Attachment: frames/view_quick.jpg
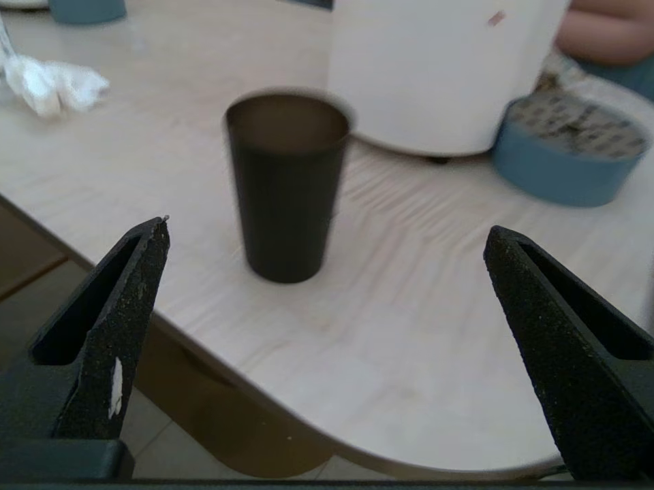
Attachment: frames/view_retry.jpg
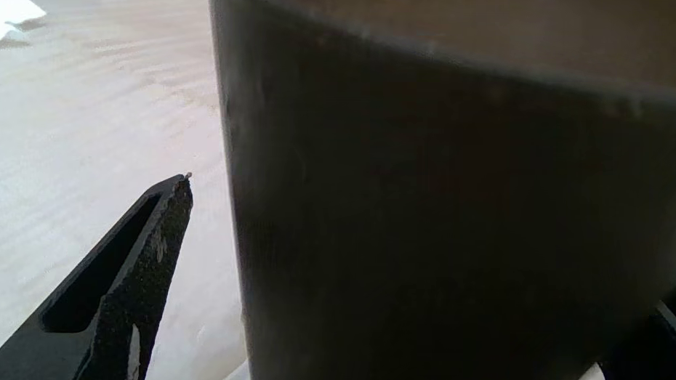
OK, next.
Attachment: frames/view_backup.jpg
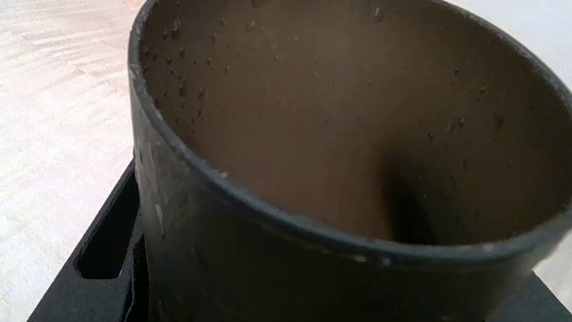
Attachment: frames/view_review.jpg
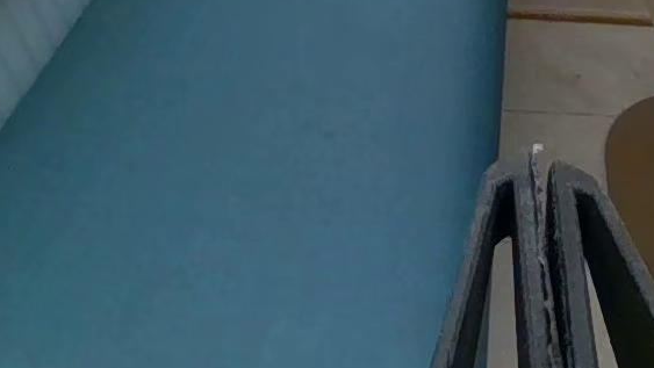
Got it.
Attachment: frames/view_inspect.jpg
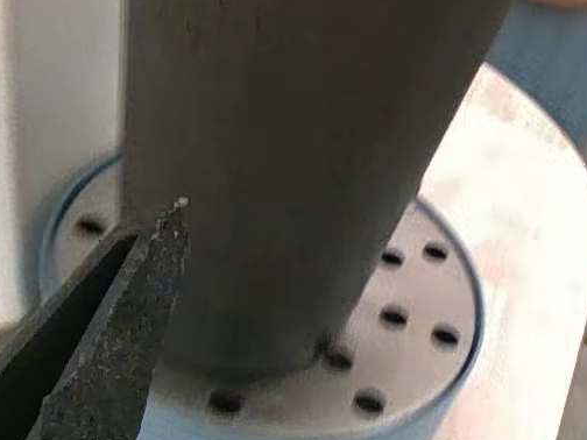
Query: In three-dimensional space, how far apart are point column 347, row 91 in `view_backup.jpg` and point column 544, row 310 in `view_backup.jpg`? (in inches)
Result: 2.6
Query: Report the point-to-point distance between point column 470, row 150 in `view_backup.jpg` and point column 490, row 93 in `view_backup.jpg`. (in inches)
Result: 0.5
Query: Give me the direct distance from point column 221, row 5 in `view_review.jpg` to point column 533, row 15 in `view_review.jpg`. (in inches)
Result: 37.4
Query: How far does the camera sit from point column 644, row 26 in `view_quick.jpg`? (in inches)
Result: 42.8
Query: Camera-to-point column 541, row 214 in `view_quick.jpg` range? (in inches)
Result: 16.3
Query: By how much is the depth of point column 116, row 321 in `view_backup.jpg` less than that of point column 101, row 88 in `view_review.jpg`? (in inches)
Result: 30.8
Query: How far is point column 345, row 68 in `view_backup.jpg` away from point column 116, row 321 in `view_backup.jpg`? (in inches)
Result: 3.3
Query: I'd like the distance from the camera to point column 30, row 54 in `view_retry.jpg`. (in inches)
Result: 13.0
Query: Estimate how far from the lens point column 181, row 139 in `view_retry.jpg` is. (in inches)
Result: 10.2
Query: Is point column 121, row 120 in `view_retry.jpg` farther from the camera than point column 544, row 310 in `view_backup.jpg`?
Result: Yep.
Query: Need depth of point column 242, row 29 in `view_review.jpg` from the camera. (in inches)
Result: 35.5
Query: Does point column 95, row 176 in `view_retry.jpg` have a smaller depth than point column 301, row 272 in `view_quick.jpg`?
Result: Yep.
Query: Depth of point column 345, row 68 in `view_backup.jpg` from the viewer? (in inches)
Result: 4.7
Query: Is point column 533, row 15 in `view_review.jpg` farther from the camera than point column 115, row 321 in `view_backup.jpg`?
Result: Yep.
